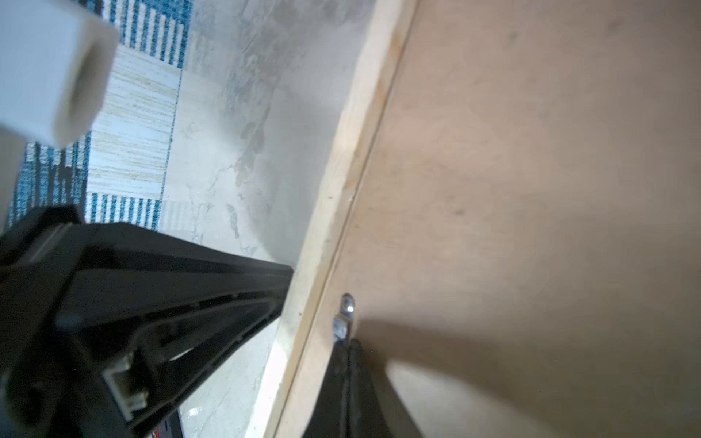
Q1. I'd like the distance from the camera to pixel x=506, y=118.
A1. It's about 6.5 cm away.

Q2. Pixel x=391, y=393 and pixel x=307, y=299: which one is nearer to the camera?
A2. pixel x=391, y=393

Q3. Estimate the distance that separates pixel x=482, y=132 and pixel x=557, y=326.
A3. 4.9 cm or so.

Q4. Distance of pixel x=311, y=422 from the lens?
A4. That's 6.0 cm.

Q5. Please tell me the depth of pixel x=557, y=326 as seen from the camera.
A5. That's 5.9 cm.

